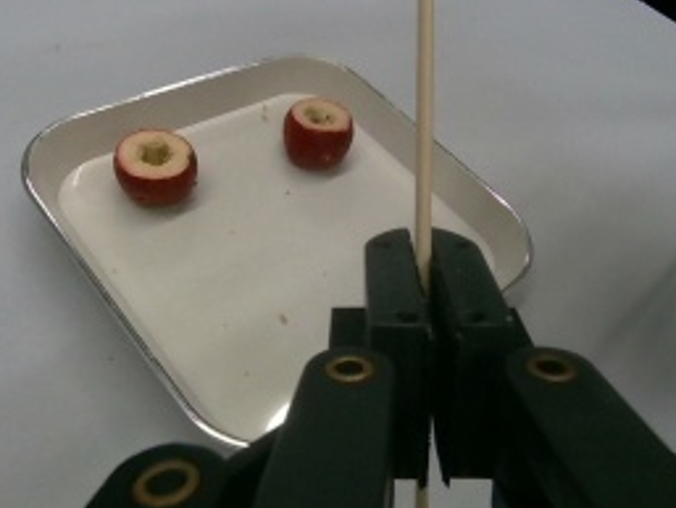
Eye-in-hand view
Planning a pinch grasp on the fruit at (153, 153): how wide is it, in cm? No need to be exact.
3 centimeters.
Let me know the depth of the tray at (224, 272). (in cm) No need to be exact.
20 centimeters.
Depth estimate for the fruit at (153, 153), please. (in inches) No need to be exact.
8 inches.
